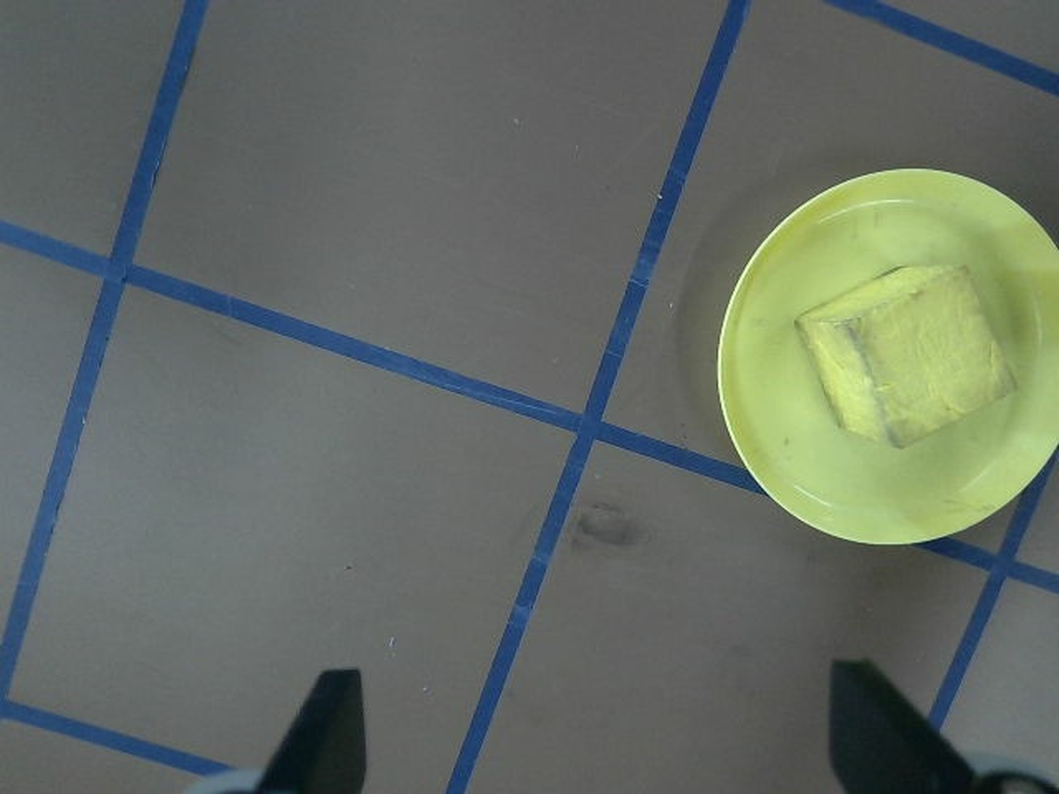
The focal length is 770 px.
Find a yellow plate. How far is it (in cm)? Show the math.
Location: (866, 492)
Opposite edges: (888, 172), (888, 543)
Size in pixels = 543 - 172 = 371 px
Physical size: about 18.3 cm
Distance = focal length * physical size / size in pixels = 770 * 18.3 / 371 = 38.0 cm
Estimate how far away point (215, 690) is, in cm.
40.0
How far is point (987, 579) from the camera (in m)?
0.411
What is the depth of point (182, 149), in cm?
36.5
